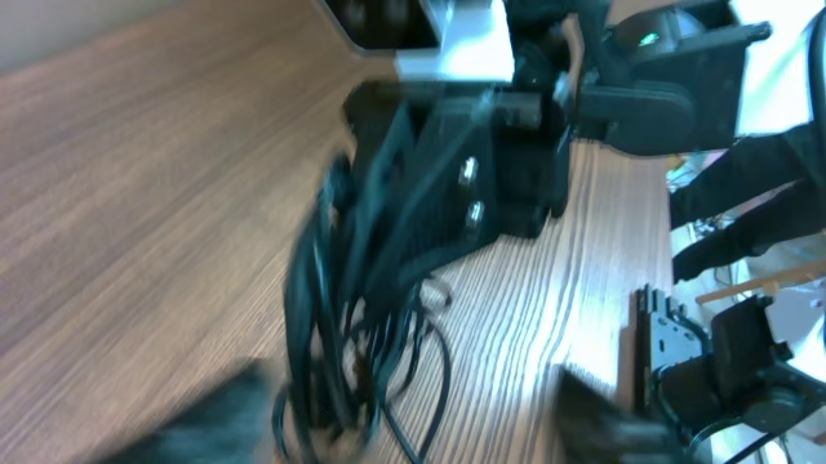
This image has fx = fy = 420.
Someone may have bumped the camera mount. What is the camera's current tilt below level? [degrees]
Roughly 50°

